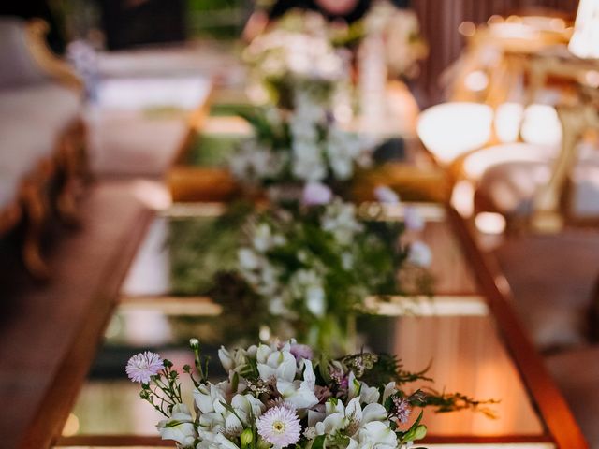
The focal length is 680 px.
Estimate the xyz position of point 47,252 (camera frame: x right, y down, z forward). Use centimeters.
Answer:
(-107, 12, 289)

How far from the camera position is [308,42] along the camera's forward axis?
293cm

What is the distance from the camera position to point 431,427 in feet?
3.72

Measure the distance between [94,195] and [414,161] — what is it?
1.82m

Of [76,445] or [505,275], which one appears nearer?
[76,445]

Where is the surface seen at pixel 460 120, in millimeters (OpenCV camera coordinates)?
(781, -505, 3295)

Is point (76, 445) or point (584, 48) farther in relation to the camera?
point (584, 48)

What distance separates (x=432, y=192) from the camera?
2.32 meters

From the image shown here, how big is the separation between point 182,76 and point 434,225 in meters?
5.32

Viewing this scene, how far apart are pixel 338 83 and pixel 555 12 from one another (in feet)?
9.60

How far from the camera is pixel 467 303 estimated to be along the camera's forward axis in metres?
1.57

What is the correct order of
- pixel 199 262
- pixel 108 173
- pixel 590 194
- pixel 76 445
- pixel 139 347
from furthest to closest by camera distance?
1. pixel 108 173
2. pixel 590 194
3. pixel 199 262
4. pixel 139 347
5. pixel 76 445

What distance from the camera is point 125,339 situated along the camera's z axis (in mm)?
1439

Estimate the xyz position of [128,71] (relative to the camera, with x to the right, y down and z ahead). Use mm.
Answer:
(-1748, -1566, 6973)

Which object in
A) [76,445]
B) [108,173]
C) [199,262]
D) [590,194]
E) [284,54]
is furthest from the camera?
[108,173]

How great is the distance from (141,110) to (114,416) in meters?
4.50

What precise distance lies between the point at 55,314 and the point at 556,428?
181cm

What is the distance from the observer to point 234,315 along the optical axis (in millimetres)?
1448

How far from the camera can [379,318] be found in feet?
4.68

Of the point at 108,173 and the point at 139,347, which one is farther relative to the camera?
the point at 108,173

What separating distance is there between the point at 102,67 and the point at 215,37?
146 cm

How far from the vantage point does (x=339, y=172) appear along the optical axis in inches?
72.8

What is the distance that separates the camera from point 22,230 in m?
2.67
